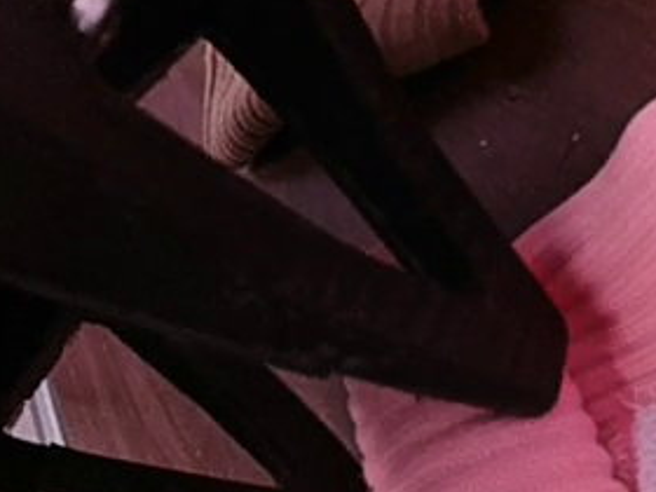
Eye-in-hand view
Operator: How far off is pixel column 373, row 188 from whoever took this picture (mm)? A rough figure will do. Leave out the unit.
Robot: 91
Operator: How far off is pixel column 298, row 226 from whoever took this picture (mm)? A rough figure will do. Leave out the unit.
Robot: 75
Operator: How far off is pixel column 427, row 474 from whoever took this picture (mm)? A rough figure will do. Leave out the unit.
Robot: 95
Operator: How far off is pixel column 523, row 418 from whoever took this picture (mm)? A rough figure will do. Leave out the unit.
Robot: 90
